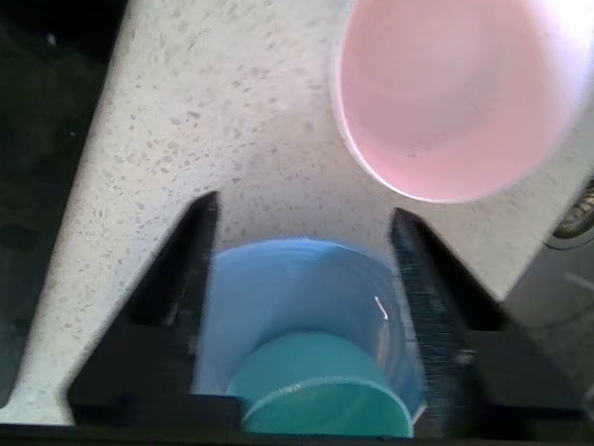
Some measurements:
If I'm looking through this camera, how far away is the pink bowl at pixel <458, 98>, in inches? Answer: Estimated at 9.5 inches.
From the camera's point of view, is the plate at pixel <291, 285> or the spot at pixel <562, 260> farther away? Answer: The spot at pixel <562, 260> is farther.
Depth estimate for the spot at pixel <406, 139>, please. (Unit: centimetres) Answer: I'd estimate 23.8 centimetres.
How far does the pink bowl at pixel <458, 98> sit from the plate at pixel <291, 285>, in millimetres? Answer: About 148 millimetres.
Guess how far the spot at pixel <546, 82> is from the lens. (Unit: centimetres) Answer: Looks like 22.4 centimetres.
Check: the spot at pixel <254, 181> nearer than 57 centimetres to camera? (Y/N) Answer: Y
